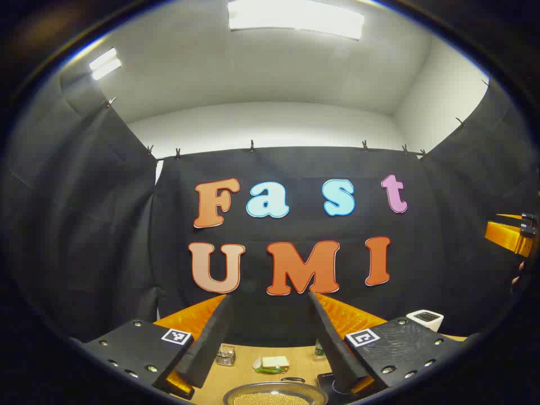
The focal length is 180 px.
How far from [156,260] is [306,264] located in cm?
77.1

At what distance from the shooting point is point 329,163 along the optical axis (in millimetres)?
1029

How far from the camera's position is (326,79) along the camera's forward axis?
1.645m

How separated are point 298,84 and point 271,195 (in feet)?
6.393

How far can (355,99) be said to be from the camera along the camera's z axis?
1.874m

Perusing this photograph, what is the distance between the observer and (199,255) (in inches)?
32.06

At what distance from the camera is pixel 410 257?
2.380ft

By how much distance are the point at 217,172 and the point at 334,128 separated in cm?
173.6

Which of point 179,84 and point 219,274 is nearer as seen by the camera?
point 219,274

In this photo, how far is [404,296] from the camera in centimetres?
64.1

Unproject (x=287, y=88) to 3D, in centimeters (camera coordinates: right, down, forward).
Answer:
(22.9, -173.9, 191.7)

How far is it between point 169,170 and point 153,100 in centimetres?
198.8

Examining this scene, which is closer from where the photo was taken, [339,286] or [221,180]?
[339,286]

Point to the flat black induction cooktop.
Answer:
(329, 384)

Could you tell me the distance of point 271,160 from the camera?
1.066 metres

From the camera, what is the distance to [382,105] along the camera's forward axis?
1799 millimetres

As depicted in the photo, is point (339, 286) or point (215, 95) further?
point (215, 95)

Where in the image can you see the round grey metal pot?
(274,395)

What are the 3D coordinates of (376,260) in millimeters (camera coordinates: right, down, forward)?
(543, 331, 747)
